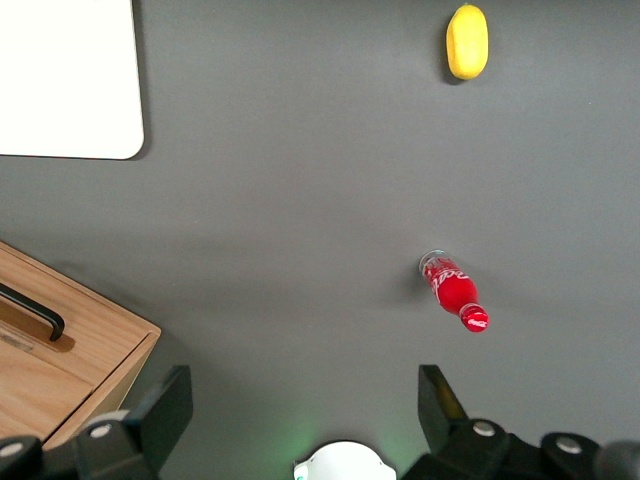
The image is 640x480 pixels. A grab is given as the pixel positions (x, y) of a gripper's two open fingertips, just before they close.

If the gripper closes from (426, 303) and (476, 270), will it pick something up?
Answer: No

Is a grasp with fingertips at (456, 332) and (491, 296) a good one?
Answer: Yes

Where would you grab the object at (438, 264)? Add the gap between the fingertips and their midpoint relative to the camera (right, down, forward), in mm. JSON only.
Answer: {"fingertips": [[437, 312], [497, 301]], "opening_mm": 70, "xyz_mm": [167, 77, 448]}

